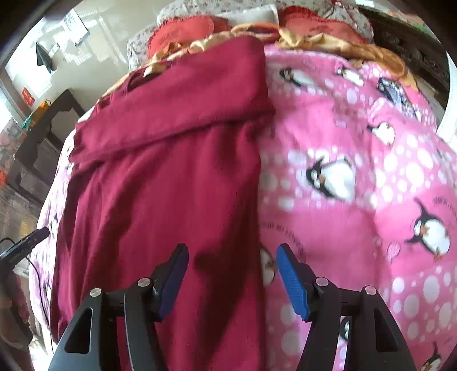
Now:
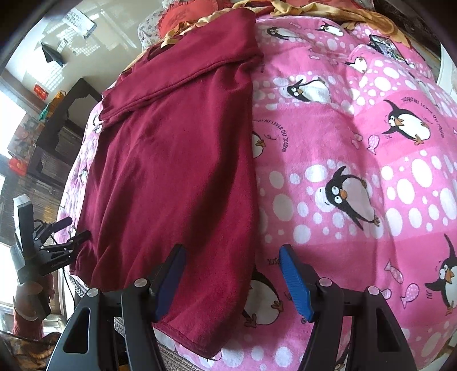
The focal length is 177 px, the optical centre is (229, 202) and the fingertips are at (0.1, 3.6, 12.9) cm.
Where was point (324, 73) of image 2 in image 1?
[351, 150]
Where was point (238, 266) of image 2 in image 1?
out of view
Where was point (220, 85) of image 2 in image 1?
[217, 156]
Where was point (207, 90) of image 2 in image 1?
[197, 158]
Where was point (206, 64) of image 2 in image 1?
[198, 116]
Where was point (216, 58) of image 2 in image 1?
[212, 110]
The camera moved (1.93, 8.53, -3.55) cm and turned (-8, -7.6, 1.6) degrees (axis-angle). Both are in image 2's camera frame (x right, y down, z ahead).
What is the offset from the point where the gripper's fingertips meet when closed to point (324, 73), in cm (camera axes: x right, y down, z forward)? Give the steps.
Same point in image 1: (351, 150)
Lens distortion: too large to triangulate
Depth by eye ~ 14.8 cm
Right of the camera ~ 11.6 cm
Down from the camera ~ -15.8 cm
Offset = (right, down, depth) - fingertips = (11.6, -15.8, 14.8) - (0.1, 3.6, 12.9) = (11.5, -19.4, 1.9) cm
Between the fingers? no
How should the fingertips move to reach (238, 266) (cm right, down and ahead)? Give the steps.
Same point in image 1: out of view, so can't triangulate
Depth by eye ~ 11.7 cm
Right of the camera ~ 0.6 cm
Down from the camera ~ 4.4 cm
Offset = (right, down, depth) - fingertips = (0.6, 4.4, 11.7) - (0.1, 3.6, 12.9) = (0.5, 0.8, -1.2) cm
Between the fingers? yes
